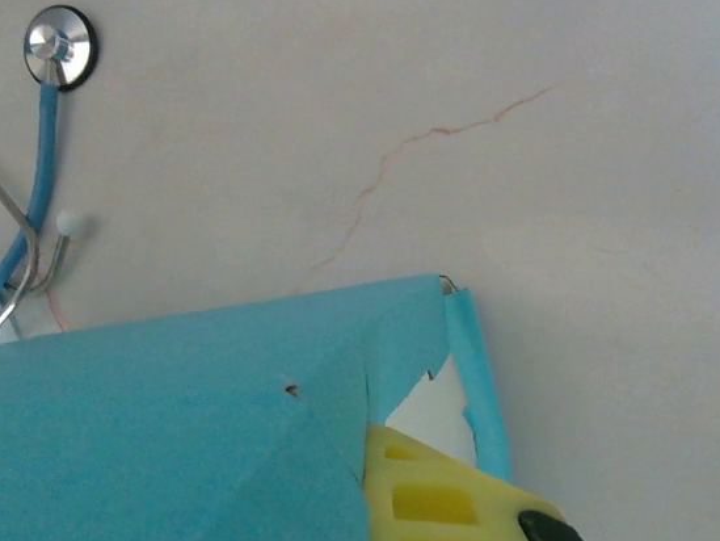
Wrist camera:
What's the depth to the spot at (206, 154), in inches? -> Close to 9.9 inches.
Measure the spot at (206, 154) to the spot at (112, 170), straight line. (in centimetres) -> Estimated: 5.8 centimetres.
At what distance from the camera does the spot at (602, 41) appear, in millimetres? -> Approximately 201 millimetres.
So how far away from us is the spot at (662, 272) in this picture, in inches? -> It's roughly 7.3 inches from the lens.
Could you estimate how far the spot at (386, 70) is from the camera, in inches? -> The depth is 8.9 inches.
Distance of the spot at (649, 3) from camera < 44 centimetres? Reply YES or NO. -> YES
